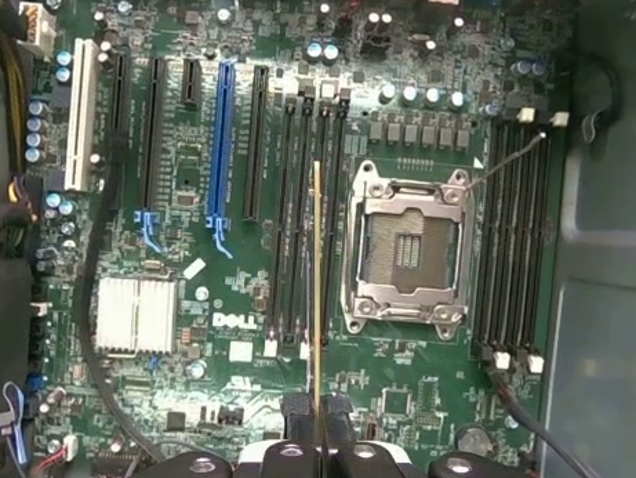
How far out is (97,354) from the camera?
1.038 ft

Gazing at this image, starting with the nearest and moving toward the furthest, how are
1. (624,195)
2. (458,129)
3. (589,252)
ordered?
(624,195) → (589,252) → (458,129)

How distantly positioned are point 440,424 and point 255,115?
21.8 centimetres

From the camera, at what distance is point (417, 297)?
0.327m

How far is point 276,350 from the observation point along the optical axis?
32.2 centimetres

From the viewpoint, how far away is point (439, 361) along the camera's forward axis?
1.098 ft

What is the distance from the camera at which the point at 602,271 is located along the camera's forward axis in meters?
0.297

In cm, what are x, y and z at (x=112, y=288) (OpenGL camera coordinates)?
(-12.0, -2.9, -30.9)

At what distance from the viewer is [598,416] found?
0.950ft

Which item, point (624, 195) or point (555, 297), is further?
point (555, 297)

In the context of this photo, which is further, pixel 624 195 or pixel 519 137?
pixel 519 137

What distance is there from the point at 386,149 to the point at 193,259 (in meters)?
0.133

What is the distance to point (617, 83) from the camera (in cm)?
29.7

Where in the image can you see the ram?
(316,281)

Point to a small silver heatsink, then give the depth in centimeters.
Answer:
[137, 317], 31.2 centimeters

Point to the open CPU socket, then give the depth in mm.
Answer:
(407, 249), 329 mm

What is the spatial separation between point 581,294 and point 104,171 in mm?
285

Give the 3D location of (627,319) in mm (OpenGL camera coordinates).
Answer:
(152, -40, -274)

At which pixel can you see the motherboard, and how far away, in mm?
(192, 372), 321 mm

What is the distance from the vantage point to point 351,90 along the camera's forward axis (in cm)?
32.7

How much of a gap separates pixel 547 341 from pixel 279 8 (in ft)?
0.850
